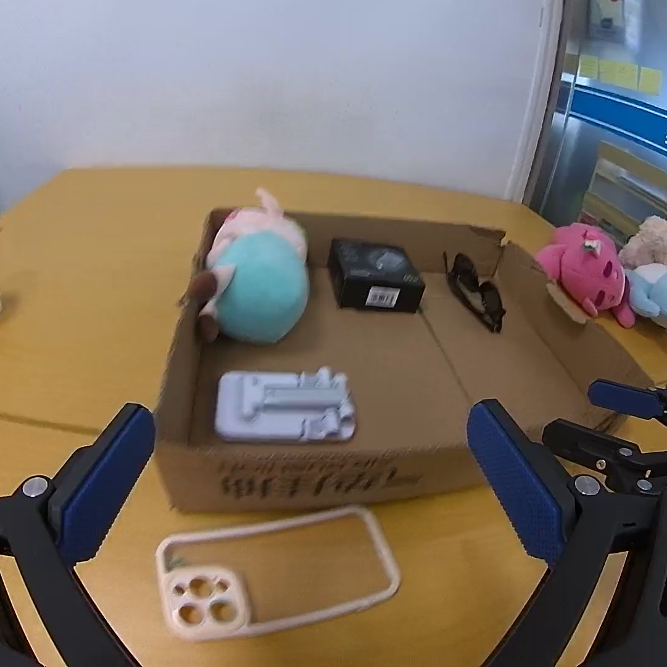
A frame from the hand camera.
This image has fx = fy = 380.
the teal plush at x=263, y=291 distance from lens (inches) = 12.6
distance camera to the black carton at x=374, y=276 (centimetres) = 42.5
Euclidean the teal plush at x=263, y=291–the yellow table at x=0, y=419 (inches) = 10.8
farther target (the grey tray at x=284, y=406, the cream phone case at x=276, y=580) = grey tray
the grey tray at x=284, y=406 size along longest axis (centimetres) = 10.8
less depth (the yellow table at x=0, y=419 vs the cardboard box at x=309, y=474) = cardboard box
